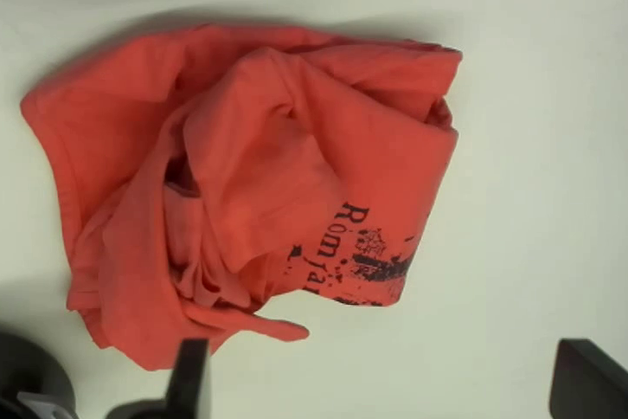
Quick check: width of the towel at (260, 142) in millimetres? 234 mm.
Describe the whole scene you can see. A crumpled red piece of fabric with black printed lettering and a dark graphic lies on a plain, pale surface. Two dark gripper fingers reach in from the bottom of the view, and a rounded black object is partly visible in the bottom left corner.
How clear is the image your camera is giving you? It is evenly lit but a little soft, with fine details slightly blurred.
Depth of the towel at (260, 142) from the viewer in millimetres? 329 mm.
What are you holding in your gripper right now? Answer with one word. Nothing
